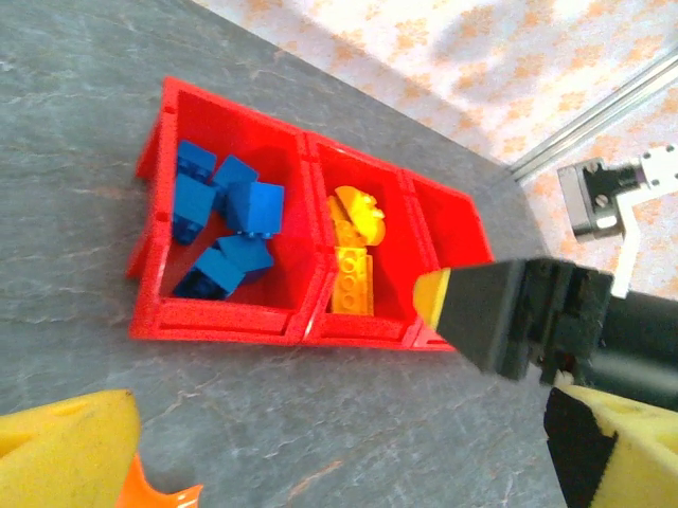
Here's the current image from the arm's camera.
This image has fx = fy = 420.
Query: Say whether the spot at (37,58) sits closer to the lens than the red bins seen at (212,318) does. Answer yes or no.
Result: no
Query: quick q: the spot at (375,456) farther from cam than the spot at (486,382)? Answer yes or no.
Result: no
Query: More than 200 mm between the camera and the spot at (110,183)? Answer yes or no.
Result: yes
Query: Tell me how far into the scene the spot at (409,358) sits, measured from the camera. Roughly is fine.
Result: 425 mm
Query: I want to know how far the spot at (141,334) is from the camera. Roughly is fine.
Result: 252 mm
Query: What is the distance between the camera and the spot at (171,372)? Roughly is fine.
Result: 282 mm
